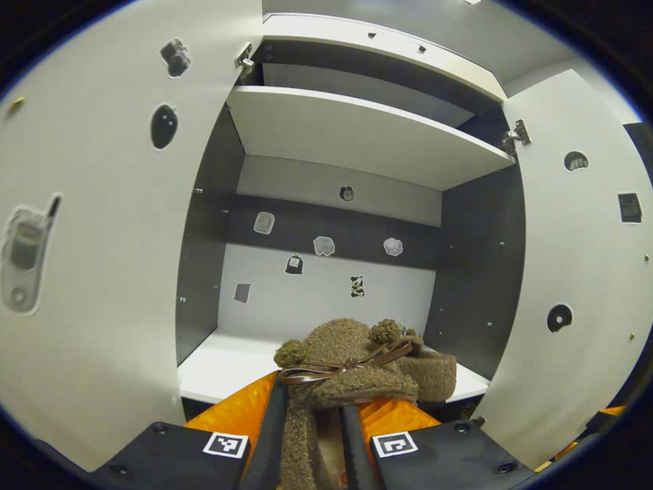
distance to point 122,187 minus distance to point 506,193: -25.1 cm
